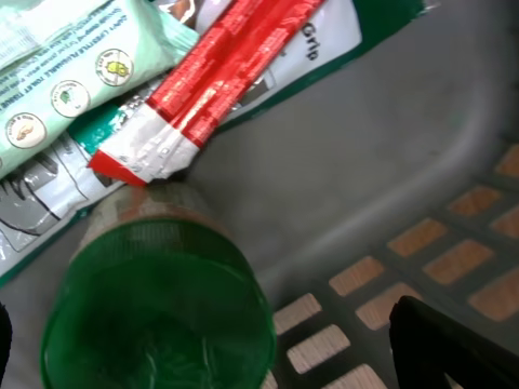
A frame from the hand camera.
Input: Is the teal packet @ (129, 41) less than 0.2 meters away from the gripper tips or not? True or false?
Output: true
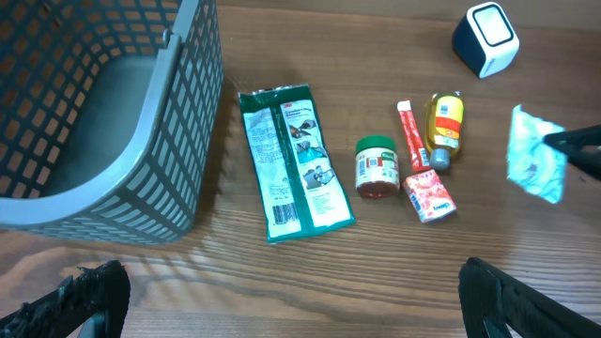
Input: Is the barcode @ (285, 211) less than 0.6 meters away from the gripper tips or not? True or false?
Output: true
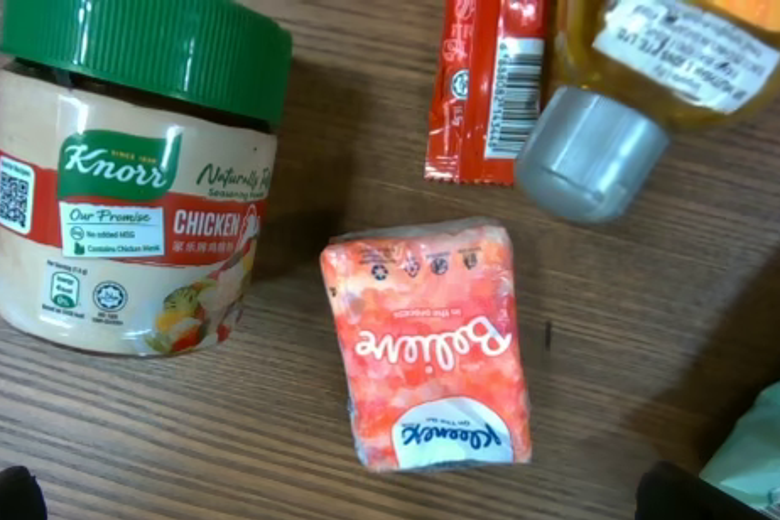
Input: Is the barcode @ (517, 70) less than 0.2 meters away from the gripper tips or not? True or false?
Output: true
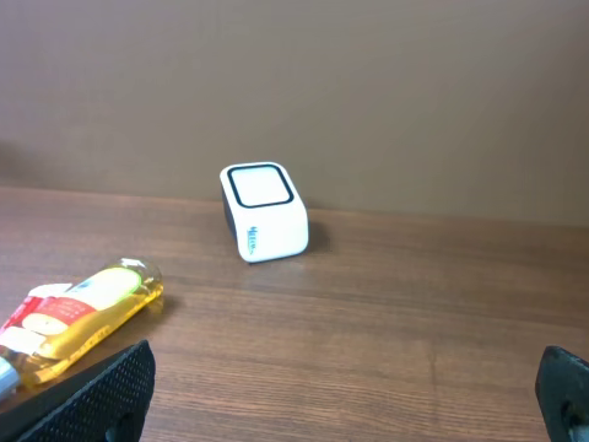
Input: Is the bottle @ (50, 335) less than 0.2 meters away from the gripper tips or not? True or false?
Output: false
